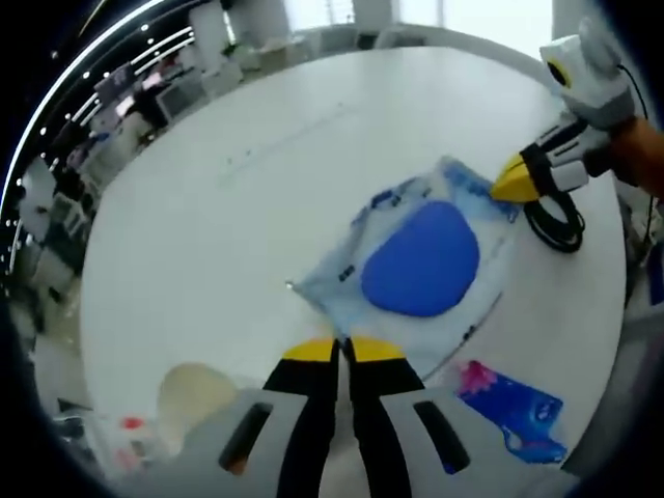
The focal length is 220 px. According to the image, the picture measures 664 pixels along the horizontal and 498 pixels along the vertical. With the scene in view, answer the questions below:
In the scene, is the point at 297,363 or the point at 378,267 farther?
the point at 378,267

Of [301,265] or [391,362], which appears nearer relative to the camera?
[391,362]

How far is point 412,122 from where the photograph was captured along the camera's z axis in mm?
298

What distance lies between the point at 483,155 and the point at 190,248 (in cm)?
40.0

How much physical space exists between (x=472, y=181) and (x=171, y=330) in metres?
0.34

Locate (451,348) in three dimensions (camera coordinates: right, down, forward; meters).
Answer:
(0.077, 0.072, 0.127)

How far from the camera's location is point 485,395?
101mm

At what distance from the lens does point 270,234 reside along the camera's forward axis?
208 millimetres

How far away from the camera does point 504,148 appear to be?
251 millimetres

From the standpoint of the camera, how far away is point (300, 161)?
26.8 centimetres

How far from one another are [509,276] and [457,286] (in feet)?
0.21

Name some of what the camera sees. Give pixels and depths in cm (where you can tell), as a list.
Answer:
- blue lid (420, 259): 16.5 cm
- white tabletop (228, 208): 23.9 cm
- smaller blue-and-pink packet (519, 405)

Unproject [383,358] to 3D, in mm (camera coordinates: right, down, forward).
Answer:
(18, 47, 81)

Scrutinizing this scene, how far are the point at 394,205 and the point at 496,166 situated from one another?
176 millimetres

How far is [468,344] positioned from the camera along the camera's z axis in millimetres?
132

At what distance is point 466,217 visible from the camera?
0.601 ft

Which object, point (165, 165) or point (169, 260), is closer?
point (169, 260)

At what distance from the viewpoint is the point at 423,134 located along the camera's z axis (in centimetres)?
27.7
